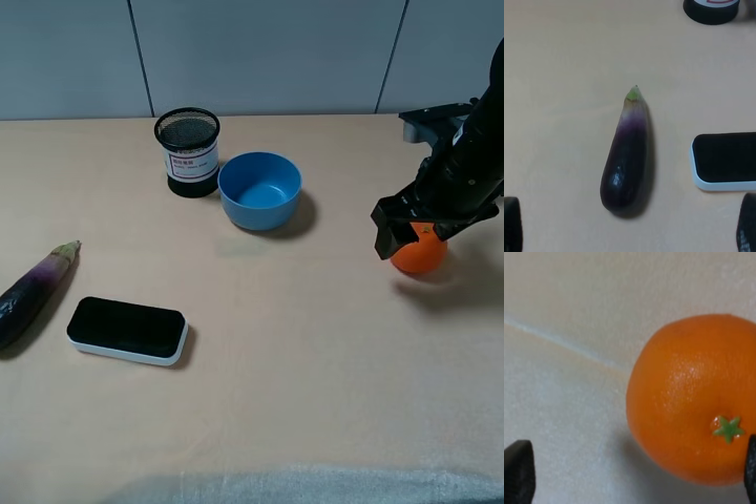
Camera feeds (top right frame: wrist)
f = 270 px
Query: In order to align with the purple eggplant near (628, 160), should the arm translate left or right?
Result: Right.
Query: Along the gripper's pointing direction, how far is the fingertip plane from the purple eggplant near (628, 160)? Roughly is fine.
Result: ~18cm.
